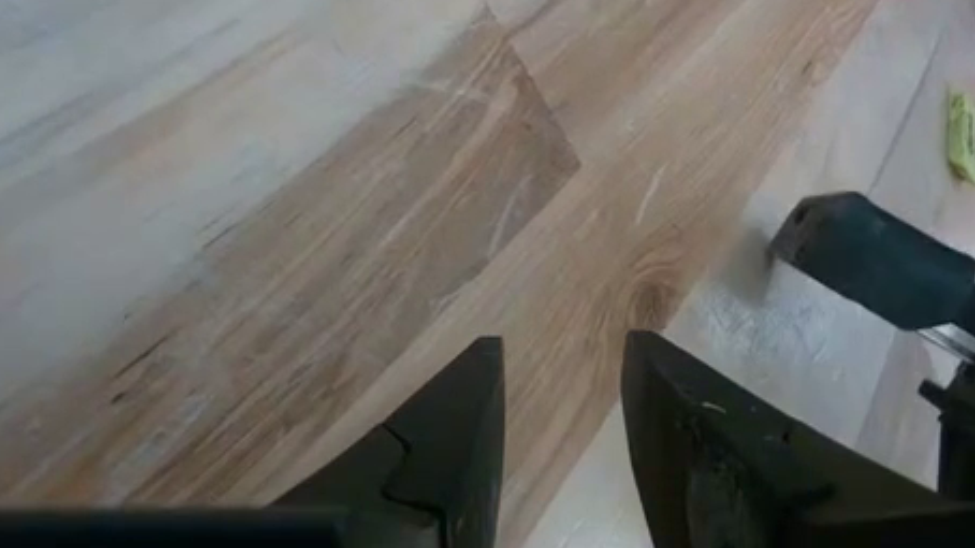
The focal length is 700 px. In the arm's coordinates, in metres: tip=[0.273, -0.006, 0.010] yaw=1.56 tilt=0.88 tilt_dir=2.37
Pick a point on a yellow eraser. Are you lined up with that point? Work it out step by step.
Yellow eraser: pixel (963, 114)
Spot straight below the gripper: (475, 370)
Error right in the image ≈ 0.281 m
Error up in the image ≈ 0.128 m
Image right, in the arm's axes = (cos(yaw), sin(yaw)) = (cos(1.56), sin(1.56)) = (0.011, 1.000)
Image up, in the arm's axes = (-sin(yaw), cos(yaw)) = (-1.000, 0.011)
Move = error right · image right + error up · image up = 0.281 · (0.011, 1.000) + 0.128 · (-1.000, 0.011) = (-0.125, 0.282) m
Target = tip + move = (0.273, -0.006) + (-0.125, 0.282) = (0.148, 0.276) m
Distance to move = √((-0.125)² + 0.282²) = 0.308 m
Lined up (within 0.02 m)? 0.308 ≥ 0.02, so no
